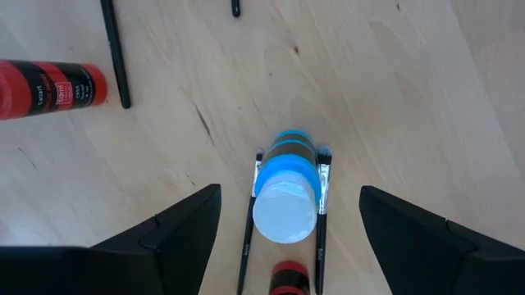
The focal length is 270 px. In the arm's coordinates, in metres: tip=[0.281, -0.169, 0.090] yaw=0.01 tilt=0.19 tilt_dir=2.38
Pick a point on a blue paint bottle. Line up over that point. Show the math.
Blue paint bottle: pixel (285, 215)
Spot straight below the gripper: (289, 196)
Error right in the picture ≈ -0.001 m
Error up in the picture ≈ -0.008 m
Picture right, in the arm's axes = (cos(yaw), sin(yaw)) = (cos(0.01), sin(0.01)) = (1.000, 0.010)
Picture up, in the arm's axes = (-sin(yaw), cos(yaw)) = (-0.010, 1.000)
Move = error right × picture right + error up × picture up = -0.001 × (1.000, 0.010) + (-0.008) × (-0.010, 1.000) = (-0.001, -0.008) m
New position = tip + move = (0.281, -0.169) + (-0.001, -0.008) = (0.280, -0.177) m
Distance to move = √((-0.001)² + (-0.008)²) = 0.008 m
Lined up before the move (within 0.02 m)? 0.008 < 0.02, so yes
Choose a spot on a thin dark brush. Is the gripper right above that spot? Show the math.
Thin dark brush: pixel (245, 238)
Spot straight below the gripper: (289, 196)
Error right in the picture ≈ -0.042 m
Error up in the picture ≈ -0.080 m
Picture right, in the arm's axes = (cos(yaw), sin(yaw)) = (cos(0.01), sin(0.01)) = (1.000, 0.010)
Picture up, in the arm's axes = (-sin(yaw), cos(yaw)) = (-0.010, 1.000)
Move = error right × picture right + error up × picture up = -0.042 × (1.000, 0.010) + (-0.080) × (-0.010, 1.000) = (-0.041, -0.080) m
New position = tip + move = (0.281, -0.169) + (-0.041, -0.080) = (0.240, -0.249) m
Distance to move = √((-0.041)² + (-0.080)²) = 0.090 m
Lined up (within 0.02 m)? 0.090 ≥ 0.02, so no
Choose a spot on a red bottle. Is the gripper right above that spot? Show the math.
Red bottle: pixel (49, 88)
Spot straight below the gripper: (289, 196)
Error right in the picture ≈ -0.150 m
Error up in the picture ≈ 0.045 m
Picture right, in the arm's axes = (cos(yaw), sin(yaw)) = (cos(0.01), sin(0.01)) = (1.000, 0.010)
Picture up, in the arm's axes = (-sin(yaw), cos(yaw)) = (-0.010, 1.000)
Move = error right × picture right + error up × picture up = -0.150 × (1.000, 0.010) + 0.045 × (-0.010, 1.000) = (-0.150, 0.043) m
New position = tip + move = (0.281, -0.169) + (-0.150, 0.043) = (0.131, -0.126) m
Distance to move = √((-0.150)² + 0.043²) = 0.156 m
Lined up (within 0.02 m)? 0.156 ≥ 0.02, so no
